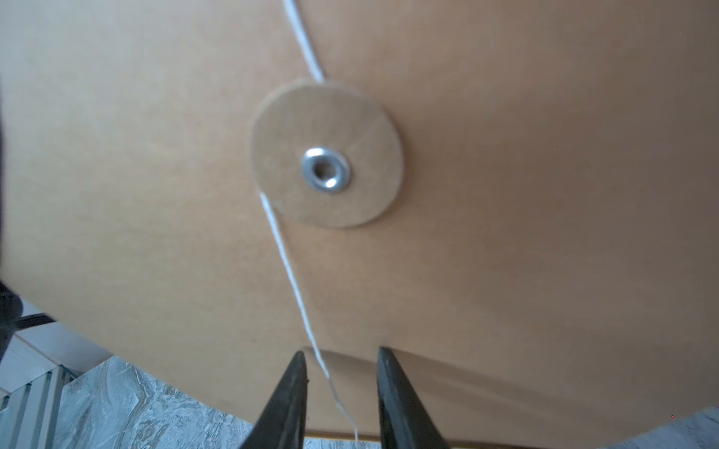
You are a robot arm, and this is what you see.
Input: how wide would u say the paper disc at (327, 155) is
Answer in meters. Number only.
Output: 0.033
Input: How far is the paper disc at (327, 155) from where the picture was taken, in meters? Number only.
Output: 0.052
